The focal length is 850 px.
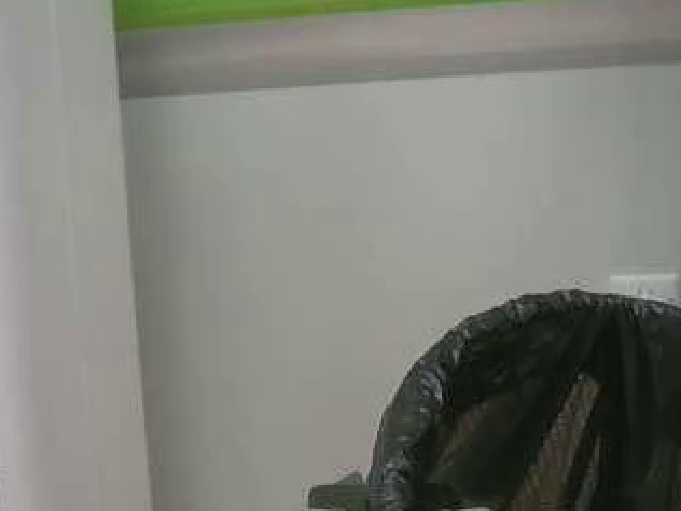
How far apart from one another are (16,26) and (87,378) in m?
0.291

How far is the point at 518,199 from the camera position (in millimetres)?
1076

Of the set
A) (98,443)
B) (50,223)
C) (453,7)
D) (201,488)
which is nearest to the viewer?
(50,223)

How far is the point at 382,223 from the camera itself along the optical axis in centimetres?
109.7

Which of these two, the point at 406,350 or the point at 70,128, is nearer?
the point at 70,128

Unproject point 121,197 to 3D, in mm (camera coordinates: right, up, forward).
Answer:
(-218, 57, 848)

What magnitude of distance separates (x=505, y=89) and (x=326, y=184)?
0.252 meters

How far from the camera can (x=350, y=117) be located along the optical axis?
1088 mm

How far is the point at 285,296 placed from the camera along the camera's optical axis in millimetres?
1121

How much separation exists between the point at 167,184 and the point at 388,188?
0.291m

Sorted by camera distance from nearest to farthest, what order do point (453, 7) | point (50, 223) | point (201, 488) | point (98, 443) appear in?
point (50, 223) < point (98, 443) < point (453, 7) < point (201, 488)

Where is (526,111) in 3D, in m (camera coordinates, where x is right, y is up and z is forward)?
(0.231, 0.177, 1.064)

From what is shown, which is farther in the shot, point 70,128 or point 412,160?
point 412,160

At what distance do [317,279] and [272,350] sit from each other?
4.50 inches

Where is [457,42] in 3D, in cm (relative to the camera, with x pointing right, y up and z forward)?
(14.5, 26.2, 106.5)

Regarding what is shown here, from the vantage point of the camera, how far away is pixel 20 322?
0.616m

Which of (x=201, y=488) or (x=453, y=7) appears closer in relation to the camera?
(x=453, y=7)

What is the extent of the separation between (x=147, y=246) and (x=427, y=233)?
0.371m

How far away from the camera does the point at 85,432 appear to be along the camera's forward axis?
0.718 meters

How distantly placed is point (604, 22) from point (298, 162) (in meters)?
0.412

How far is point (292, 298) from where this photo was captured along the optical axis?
112.0cm

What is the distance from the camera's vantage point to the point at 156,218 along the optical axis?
1.128 m

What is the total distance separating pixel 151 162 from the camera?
1.121m
